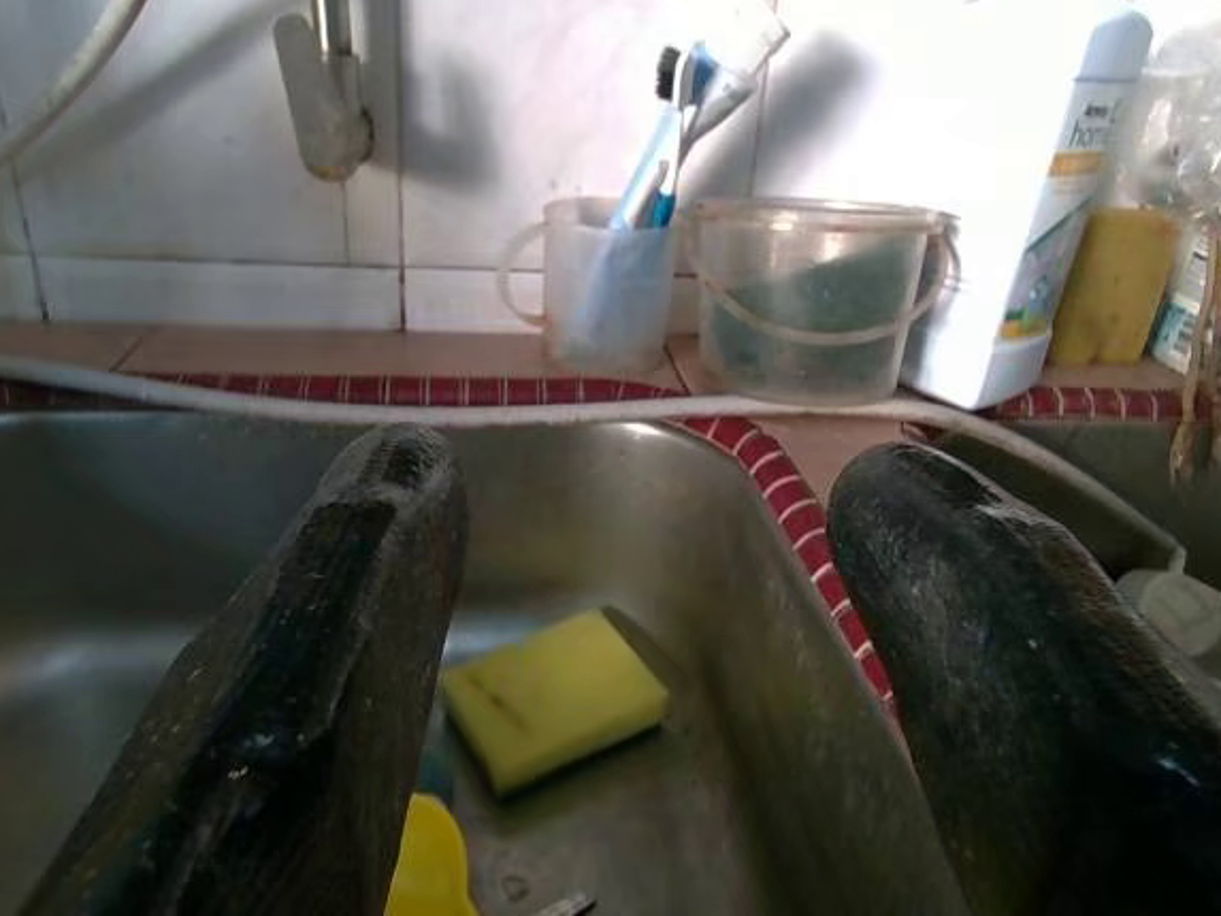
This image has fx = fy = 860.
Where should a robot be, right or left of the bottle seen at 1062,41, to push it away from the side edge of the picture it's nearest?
right
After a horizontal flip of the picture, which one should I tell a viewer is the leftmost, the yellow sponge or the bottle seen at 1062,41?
the bottle
